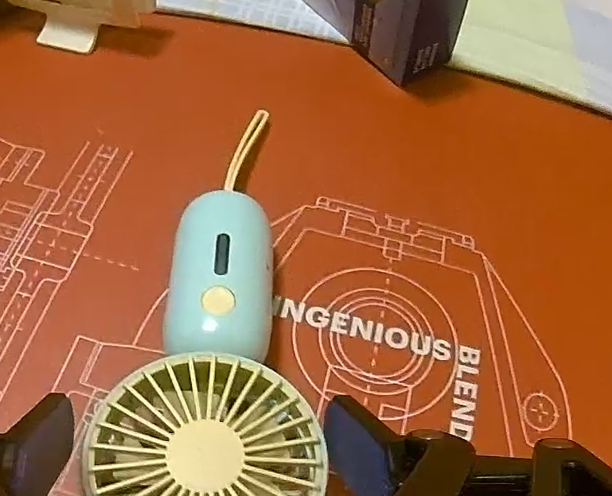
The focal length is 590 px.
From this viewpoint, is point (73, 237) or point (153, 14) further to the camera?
point (153, 14)

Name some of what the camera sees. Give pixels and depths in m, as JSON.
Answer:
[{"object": "handheld fan", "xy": [207, 477], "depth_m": 0.122}, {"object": "pale cloth", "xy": [598, 48], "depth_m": 0.356}, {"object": "tabletop", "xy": [558, 221], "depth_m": 0.257}]

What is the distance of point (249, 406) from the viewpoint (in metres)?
0.139

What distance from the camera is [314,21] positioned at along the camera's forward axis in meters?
0.316

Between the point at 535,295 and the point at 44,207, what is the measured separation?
0.657 feet

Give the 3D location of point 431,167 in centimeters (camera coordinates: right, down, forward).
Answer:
(5.7, -3.6, 26.4)

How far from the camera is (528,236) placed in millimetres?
248

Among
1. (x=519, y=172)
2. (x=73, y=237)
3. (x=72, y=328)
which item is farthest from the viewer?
(x=519, y=172)

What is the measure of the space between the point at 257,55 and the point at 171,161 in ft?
0.290

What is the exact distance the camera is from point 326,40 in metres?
0.314

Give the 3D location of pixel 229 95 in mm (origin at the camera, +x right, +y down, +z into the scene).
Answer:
(-35, -72, 274)

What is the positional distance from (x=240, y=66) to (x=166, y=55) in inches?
1.52

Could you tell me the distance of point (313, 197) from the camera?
0.796 ft

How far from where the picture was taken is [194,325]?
168 mm

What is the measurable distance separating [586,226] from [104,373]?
8.58 inches

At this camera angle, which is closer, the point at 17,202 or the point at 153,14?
the point at 17,202

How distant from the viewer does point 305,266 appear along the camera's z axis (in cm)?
22.1

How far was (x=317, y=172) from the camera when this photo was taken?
0.251 metres
